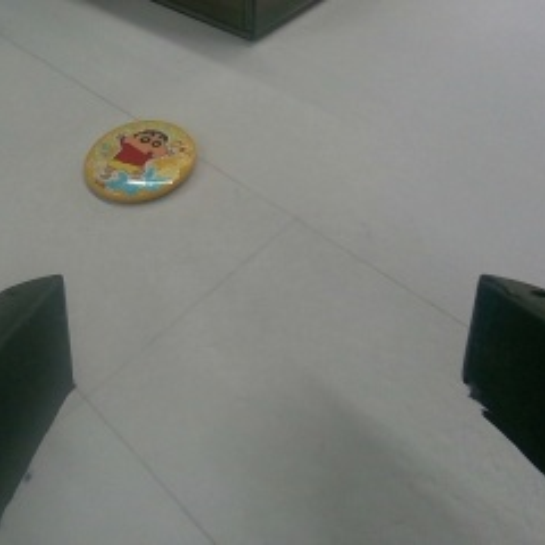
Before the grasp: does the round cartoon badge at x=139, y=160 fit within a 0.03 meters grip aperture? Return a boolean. False
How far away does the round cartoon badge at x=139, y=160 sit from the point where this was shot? It's 0.189 meters away.
